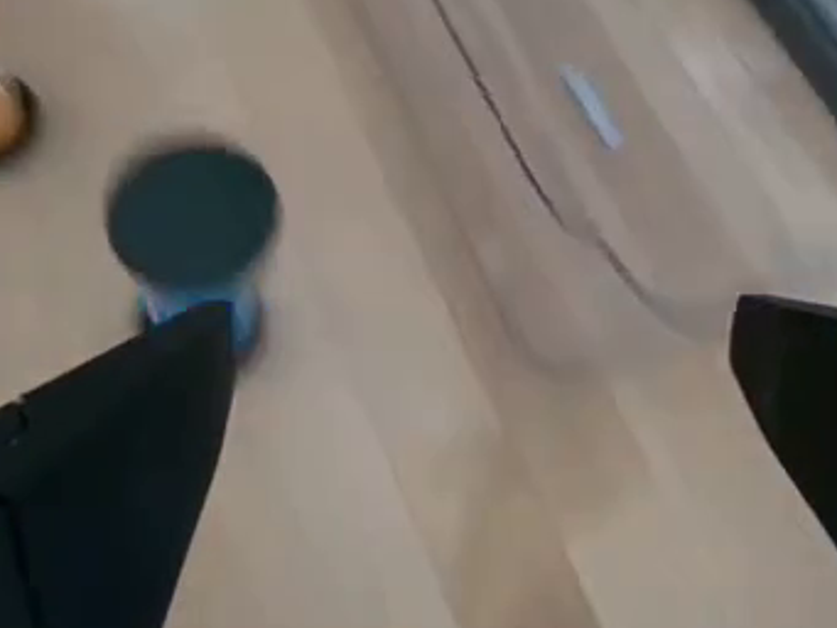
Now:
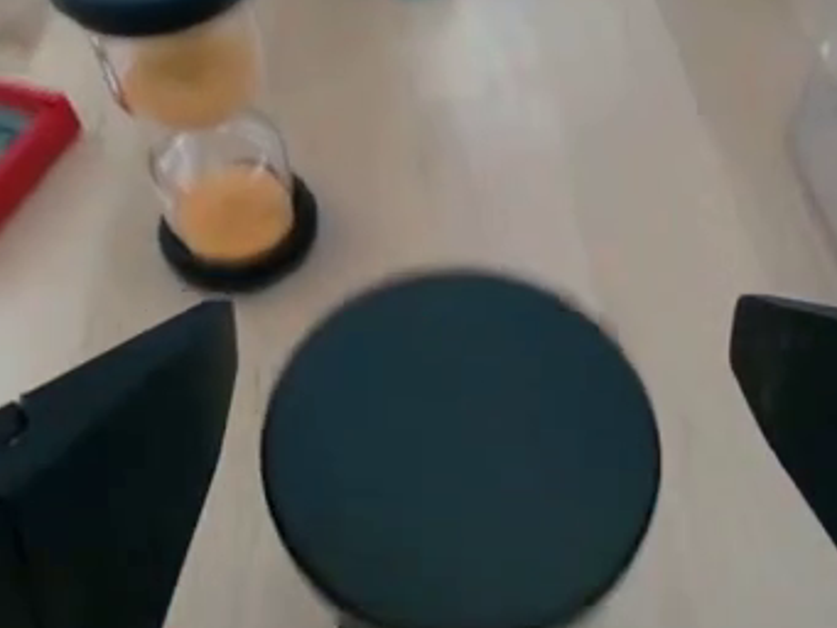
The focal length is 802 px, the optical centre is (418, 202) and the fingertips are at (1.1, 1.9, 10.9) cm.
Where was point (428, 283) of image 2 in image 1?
[172, 159]
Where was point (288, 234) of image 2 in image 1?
[22, 123]
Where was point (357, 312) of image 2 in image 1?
[136, 189]
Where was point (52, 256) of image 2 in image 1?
out of view
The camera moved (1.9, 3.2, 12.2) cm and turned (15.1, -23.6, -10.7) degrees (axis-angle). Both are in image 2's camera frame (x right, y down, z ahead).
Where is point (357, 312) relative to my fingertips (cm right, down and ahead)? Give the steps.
Same point in image 1: (136, 189)
Lens distortion: small
With the camera's turn undone = (136, 189) rotated by (-15.1, 23.6, 10.7) degrees = (462, 380)
Shift in x = 462 − 357 = 105 px
Pixels from centre = 462 − 418 = 44 px
Depth = (focal length × move right − pixels from centre × move ahead) ÷ shift = (802 × 1.9 − 44 × 12.2) ÷ 105 = (1523.8 − 536.8) ÷ 105 = 987 ÷ 105 = 9.4 cm
Right of the camera = (x − centre x) × depth ÷ focal length = (357 − 418) × 9.4 ÷ 802 = -0.7 cm
Down from the camera = (y − centre y) × depth ÷ focal length = (312 − 202) × 9.4 ÷ 802 = 1.3 cm
Offset = (right, down, depth) − fingertips = (-0.7, 1.3, 9.4) − (1.1, 1.9, 10.9) = (-1.8, -0.6, -1.5) cm
Between the fingers? maybe
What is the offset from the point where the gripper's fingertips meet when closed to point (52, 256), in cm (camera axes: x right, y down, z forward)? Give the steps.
Same point in image 1: out of view, so can't triangulate
Depth ≈ 23.5 cm
Right of the camera = (x − centre x) × depth ÷ focal length = (52 − 418) × 23.5 ÷ 802 = -10.7 cm
Down from the camera = (y − centre y) × depth ÷ focal length = (256 − 202) × 23.5 ÷ 802 = 1.6 cm
Offset = (right, down, depth) − fingertips = (-10.7, 1.6, 23.5) − (1.1, 1.9, 10.9) = (-11.8, -0.3, 12.6) cm
Between the fingers? no
